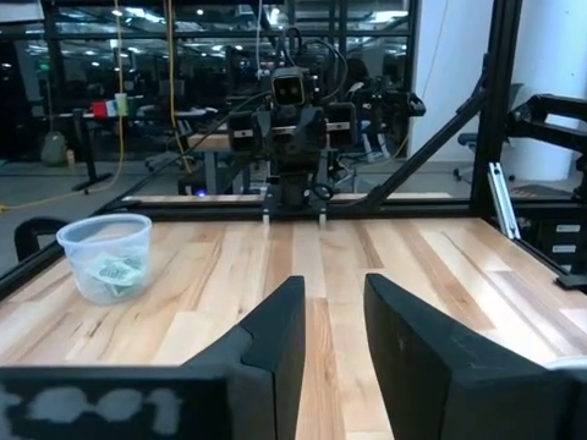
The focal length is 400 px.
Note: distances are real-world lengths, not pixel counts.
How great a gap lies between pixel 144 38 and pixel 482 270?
4.213 meters

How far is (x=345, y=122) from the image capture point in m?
0.562

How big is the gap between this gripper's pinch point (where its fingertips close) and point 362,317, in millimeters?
349

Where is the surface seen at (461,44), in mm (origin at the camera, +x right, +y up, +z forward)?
(1647, 1716, 3830)

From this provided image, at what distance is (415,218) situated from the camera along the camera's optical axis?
0.755 m

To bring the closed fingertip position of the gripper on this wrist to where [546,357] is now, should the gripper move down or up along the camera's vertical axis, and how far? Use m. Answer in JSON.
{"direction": "down", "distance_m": 0.109}

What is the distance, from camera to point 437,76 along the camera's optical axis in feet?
12.891

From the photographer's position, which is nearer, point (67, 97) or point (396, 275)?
point (396, 275)

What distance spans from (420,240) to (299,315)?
60.5cm

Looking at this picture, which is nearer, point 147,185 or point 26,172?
point 147,185

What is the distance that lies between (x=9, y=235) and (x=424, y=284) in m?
3.437

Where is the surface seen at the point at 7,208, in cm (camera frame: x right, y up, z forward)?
(-251.3, 10.1, 351.5)

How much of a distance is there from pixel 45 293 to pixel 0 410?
55.6 centimetres

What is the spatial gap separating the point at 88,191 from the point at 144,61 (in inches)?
54.93

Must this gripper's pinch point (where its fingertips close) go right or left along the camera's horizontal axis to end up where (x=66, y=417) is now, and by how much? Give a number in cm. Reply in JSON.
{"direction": "left", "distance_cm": 3.3}

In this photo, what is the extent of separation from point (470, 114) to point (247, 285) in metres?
0.502

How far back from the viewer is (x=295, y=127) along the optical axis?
57.1 centimetres

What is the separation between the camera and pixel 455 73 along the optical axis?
390.3 centimetres

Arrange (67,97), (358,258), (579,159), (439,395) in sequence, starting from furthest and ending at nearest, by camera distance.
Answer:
(67,97) → (579,159) → (358,258) → (439,395)

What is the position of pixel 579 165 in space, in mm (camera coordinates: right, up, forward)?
(561, 107, 758)

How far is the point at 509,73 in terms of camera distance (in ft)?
2.211

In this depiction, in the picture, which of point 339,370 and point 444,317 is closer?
point 444,317

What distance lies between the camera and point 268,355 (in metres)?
0.063

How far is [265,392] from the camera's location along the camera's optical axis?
0.167 feet

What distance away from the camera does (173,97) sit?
3537 millimetres

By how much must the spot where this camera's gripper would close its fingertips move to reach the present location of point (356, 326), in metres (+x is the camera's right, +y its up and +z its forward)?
(0.055, -0.095, 0.313)

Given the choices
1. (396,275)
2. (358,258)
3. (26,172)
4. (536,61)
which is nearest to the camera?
(396,275)
